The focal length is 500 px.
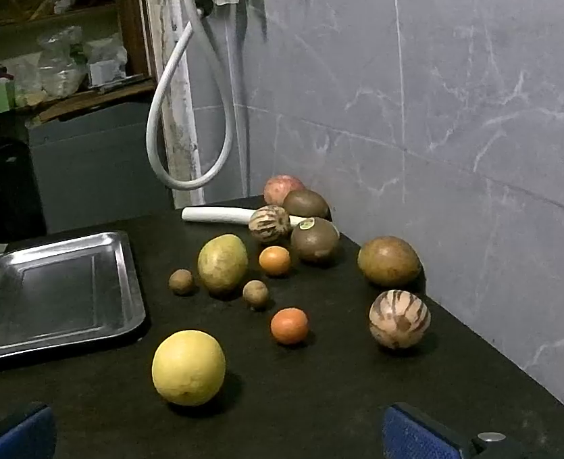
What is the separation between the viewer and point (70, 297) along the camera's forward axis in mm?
569

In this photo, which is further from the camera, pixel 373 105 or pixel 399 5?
pixel 373 105

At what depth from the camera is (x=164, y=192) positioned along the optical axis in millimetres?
1534

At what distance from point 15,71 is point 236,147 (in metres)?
1.538

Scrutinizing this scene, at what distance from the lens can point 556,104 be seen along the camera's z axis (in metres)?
0.333

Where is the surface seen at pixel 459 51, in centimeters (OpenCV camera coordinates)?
(16.2, -16.2, 42.1)

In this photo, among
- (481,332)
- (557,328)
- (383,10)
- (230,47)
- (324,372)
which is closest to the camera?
(557,328)

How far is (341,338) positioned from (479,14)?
0.318 meters

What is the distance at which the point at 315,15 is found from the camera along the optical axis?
660mm

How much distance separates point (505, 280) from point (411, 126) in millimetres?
189

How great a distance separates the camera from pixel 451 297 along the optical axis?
50.0cm

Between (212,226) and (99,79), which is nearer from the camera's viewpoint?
(212,226)

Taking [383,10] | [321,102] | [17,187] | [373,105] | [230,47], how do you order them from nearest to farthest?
1. [383,10]
2. [373,105]
3. [321,102]
4. [230,47]
5. [17,187]

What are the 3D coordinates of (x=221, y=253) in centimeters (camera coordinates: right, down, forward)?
(-6.5, 2.6, 54.4)

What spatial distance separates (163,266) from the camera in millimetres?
636

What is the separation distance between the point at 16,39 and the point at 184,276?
203.3 centimetres

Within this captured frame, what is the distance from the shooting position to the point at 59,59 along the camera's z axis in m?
2.095

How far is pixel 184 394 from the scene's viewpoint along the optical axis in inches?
13.93

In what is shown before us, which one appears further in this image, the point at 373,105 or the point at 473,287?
the point at 373,105

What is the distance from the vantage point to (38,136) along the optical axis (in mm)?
1311

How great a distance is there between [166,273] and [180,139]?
552 mm

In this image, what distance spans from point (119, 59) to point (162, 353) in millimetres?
2026

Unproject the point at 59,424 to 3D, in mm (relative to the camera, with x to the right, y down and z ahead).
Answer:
(-176, 154, 356)
